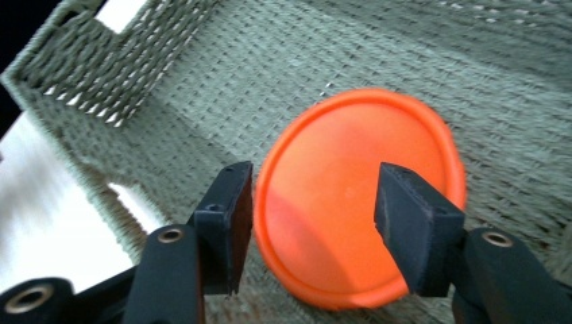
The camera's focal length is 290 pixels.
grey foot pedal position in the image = grey foot pedal not visible
